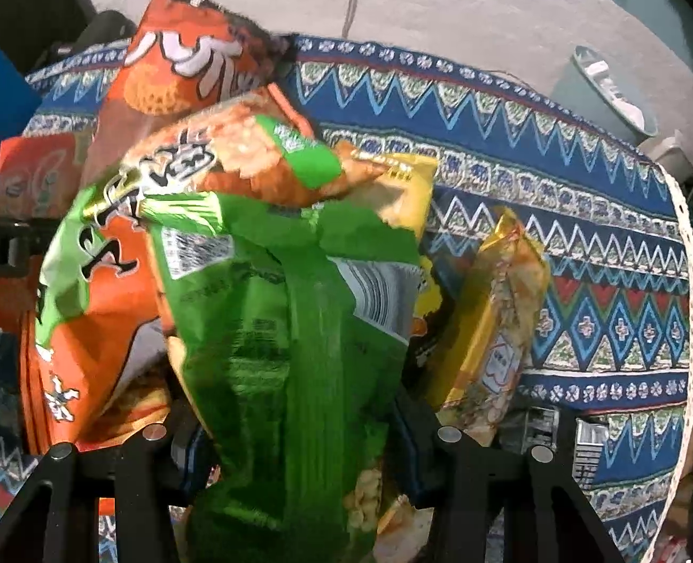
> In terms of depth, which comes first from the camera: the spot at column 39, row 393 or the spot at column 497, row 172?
The spot at column 39, row 393
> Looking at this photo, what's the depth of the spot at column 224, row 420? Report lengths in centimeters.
6.6 cm
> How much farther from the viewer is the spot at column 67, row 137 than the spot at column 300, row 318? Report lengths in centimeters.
7.5 cm
